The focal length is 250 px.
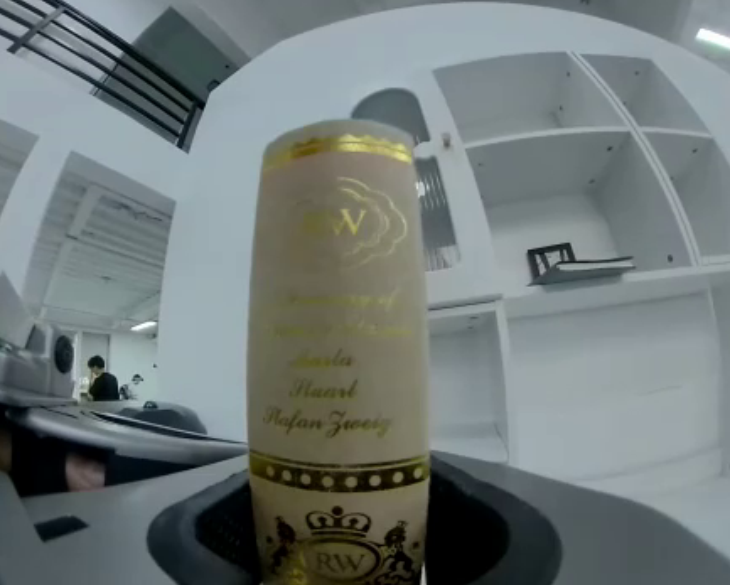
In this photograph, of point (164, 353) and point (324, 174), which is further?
point (164, 353)

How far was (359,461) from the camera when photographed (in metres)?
0.056

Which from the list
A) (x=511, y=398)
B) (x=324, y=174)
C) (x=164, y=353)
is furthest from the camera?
(x=164, y=353)

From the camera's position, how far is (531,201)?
24.66 inches

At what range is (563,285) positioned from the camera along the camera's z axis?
13.91 inches

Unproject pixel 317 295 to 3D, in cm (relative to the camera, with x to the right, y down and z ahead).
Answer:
(-1.2, 0.1, 6.6)

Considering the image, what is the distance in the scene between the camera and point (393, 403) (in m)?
0.063

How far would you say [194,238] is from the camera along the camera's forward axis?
4.124ft

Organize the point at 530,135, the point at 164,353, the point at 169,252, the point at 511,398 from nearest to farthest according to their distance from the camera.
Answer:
the point at 511,398 → the point at 530,135 → the point at 164,353 → the point at 169,252

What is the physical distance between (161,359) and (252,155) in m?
1.224

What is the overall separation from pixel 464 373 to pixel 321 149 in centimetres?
60.8

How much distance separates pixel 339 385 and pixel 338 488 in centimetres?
2.8

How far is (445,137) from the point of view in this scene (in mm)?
467

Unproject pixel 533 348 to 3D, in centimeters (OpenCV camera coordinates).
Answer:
(41.0, 12.5, 54.5)

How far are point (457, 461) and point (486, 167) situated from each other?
60.9cm

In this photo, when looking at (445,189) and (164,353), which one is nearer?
(445,189)

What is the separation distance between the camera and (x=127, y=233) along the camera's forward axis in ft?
5.156

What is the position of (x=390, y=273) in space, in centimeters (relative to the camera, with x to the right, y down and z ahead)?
(0.7, -0.5, 7.3)

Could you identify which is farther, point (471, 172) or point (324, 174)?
point (471, 172)

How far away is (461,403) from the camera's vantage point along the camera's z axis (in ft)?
1.830

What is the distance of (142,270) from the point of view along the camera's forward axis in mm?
2164

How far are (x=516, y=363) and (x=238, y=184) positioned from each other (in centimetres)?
140.1
